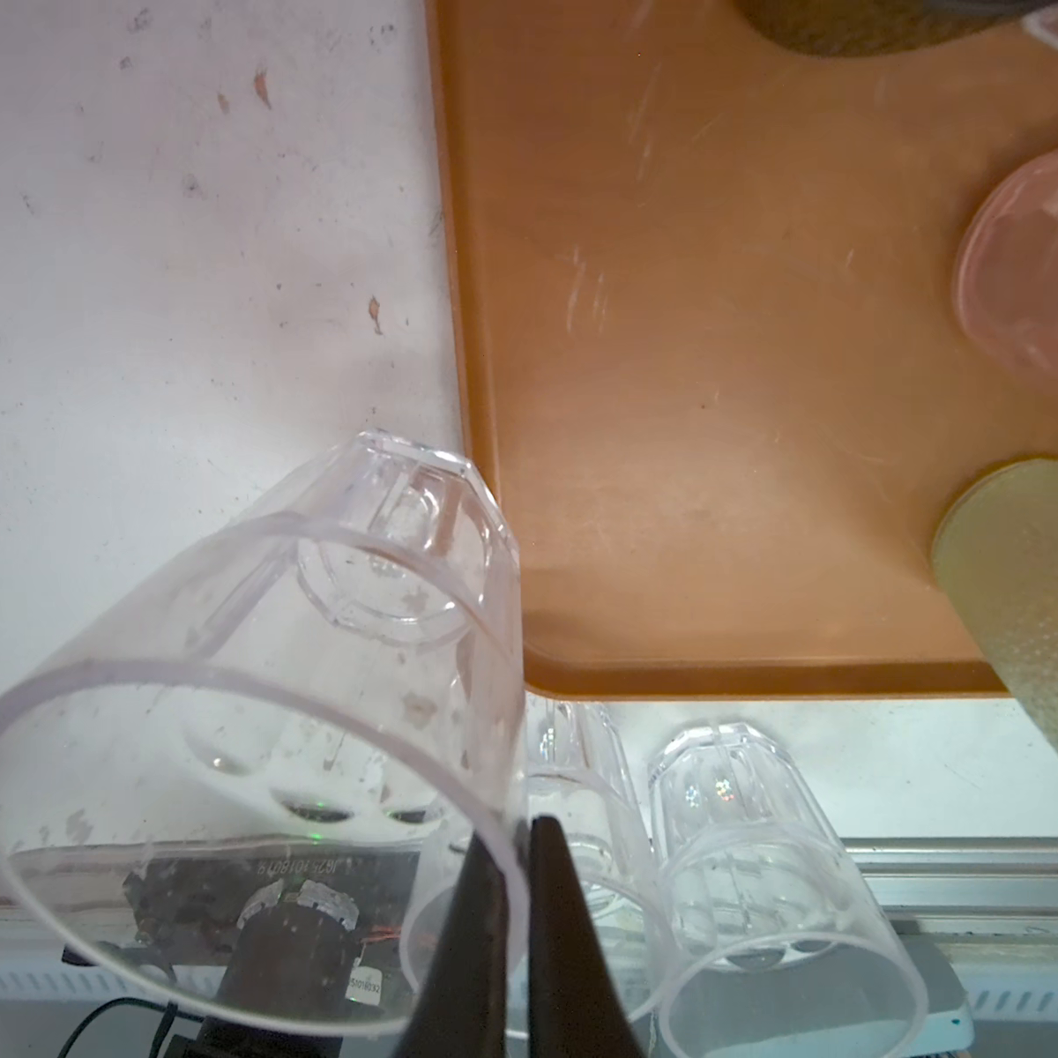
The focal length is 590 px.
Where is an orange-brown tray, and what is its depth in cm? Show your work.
Pixel: (739, 406)
Edge pixels: (857, 59), (857, 694)
Size in pixels = 694 - 59 = 635 px
Actual size: about 19.9 cm
Distance = focal length * actual size / size in pixels = 590 * 19.9 / 635 = 18.5 cm
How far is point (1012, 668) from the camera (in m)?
0.172
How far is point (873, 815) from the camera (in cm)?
27.6
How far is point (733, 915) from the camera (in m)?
0.187
